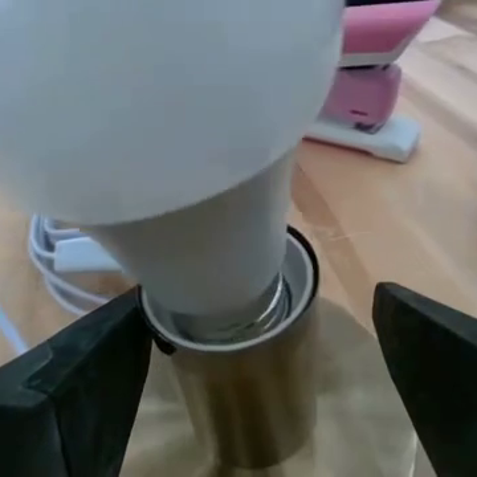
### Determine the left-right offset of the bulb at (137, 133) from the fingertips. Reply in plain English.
Close to 2.0 centimetres to the left.

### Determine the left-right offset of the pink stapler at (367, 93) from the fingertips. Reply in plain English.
Close to 6.0 centimetres to the right.

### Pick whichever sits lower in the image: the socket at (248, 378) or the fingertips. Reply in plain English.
The socket at (248, 378) is lower in the image.

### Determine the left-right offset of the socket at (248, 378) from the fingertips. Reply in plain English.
Close to 0.6 centimetres to the left.

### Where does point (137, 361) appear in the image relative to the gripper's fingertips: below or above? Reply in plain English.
Point (137, 361) appears below the gripper's fingertips in the image.

